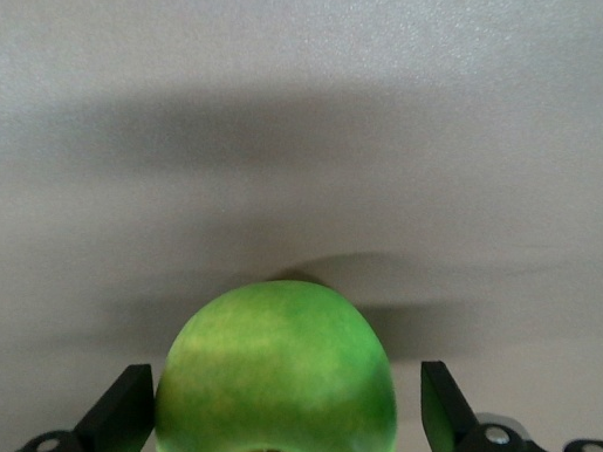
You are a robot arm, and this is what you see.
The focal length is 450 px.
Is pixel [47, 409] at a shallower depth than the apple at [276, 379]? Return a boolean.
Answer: false
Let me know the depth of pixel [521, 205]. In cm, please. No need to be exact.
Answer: 17 centimetres
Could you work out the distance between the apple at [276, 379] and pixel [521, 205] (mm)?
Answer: 111 millimetres
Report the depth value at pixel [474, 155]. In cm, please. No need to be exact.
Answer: 16 centimetres
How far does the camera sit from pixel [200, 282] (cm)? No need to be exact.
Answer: 19 centimetres
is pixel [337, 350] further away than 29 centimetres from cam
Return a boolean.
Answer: false
